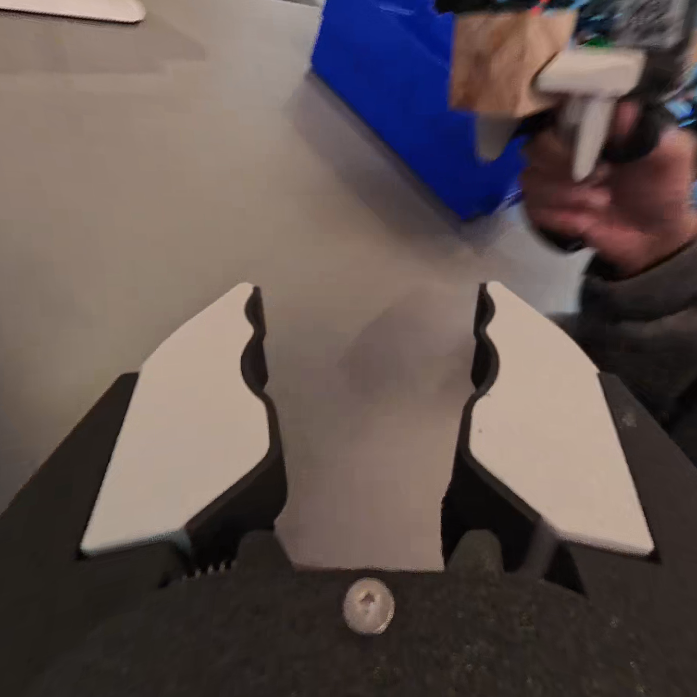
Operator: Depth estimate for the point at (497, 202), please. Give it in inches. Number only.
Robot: 16.0
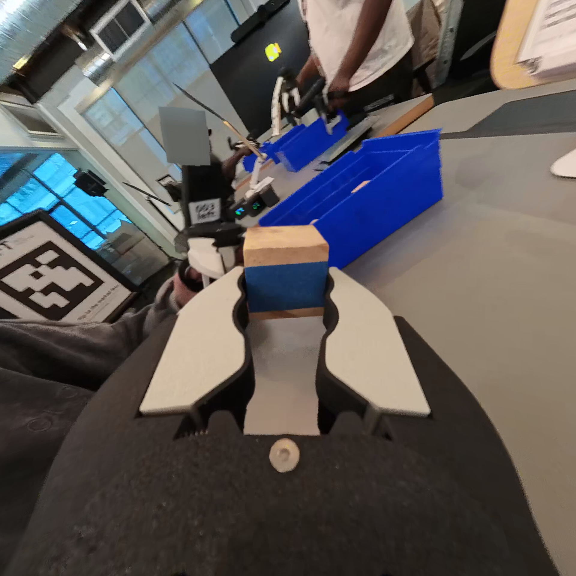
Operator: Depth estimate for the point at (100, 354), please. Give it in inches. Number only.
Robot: 16.2
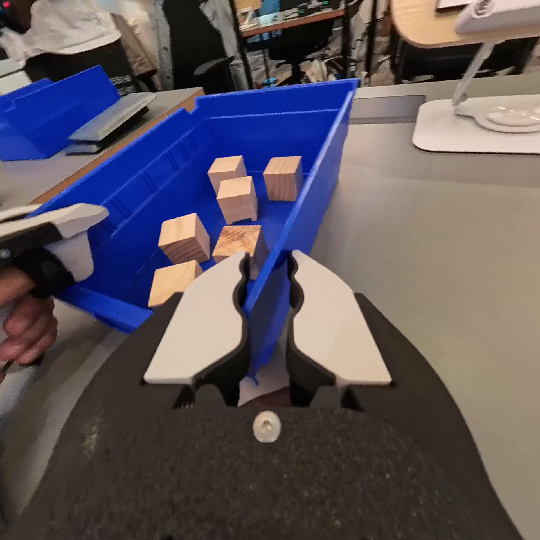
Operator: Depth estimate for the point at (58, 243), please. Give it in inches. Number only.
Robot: 7.1
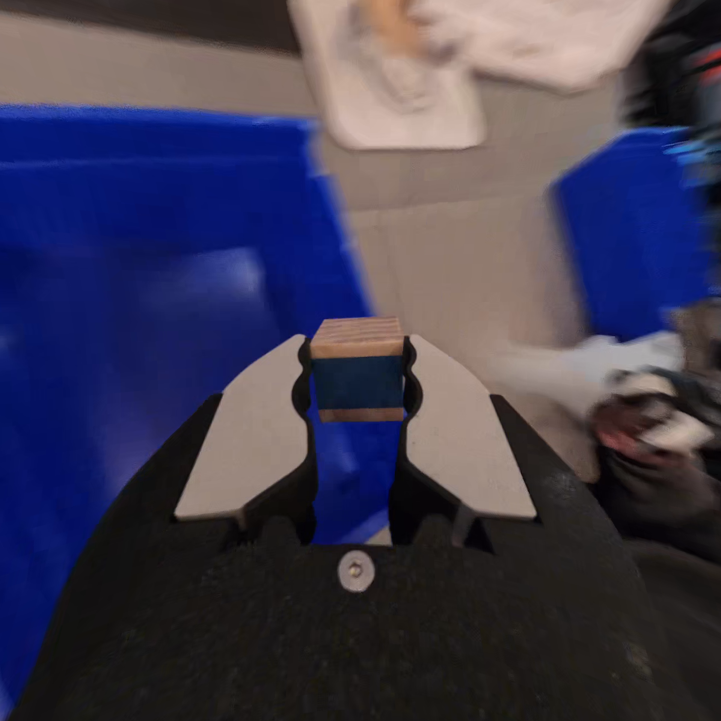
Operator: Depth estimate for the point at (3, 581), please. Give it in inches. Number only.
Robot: 5.5
